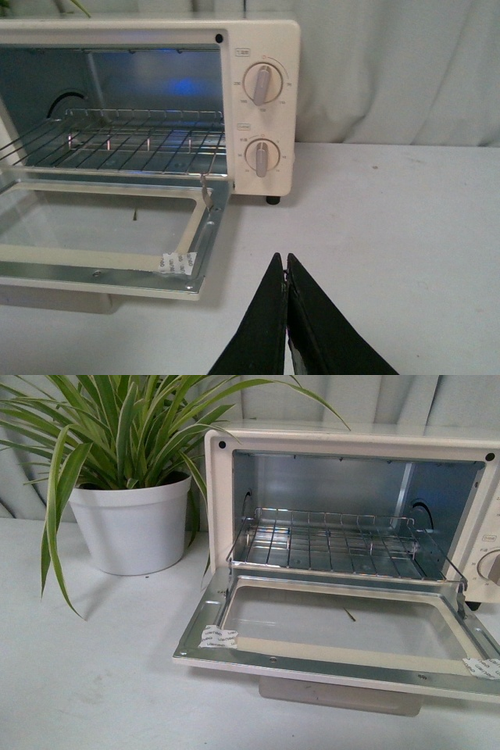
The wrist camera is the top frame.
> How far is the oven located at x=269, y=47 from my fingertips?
22.9 centimeters away.
